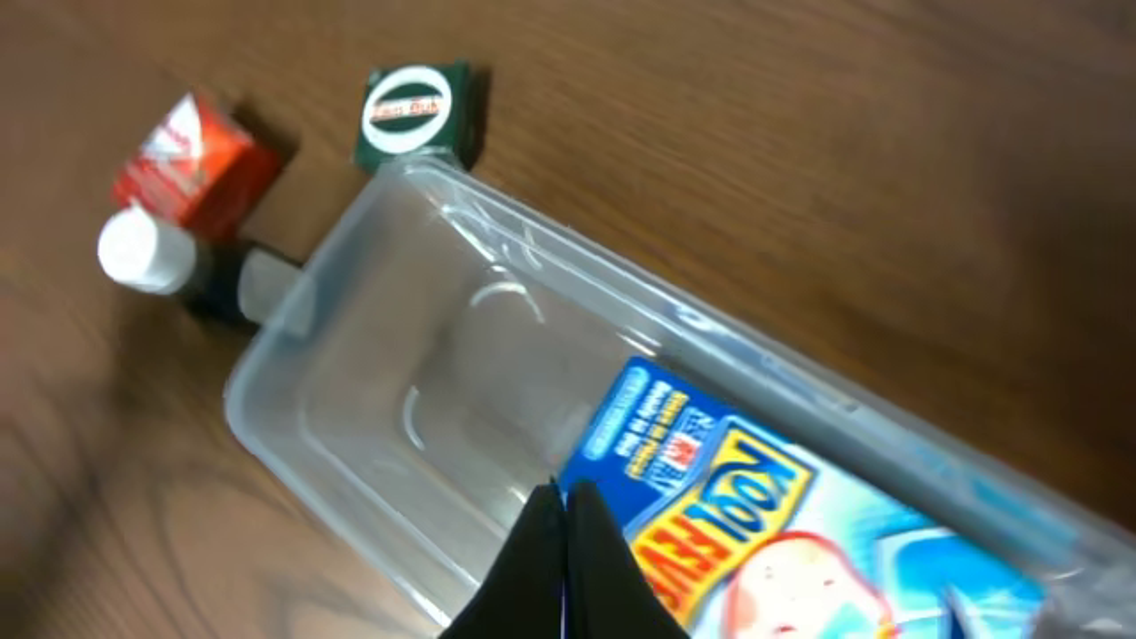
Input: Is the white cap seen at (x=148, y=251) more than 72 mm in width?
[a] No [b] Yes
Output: a
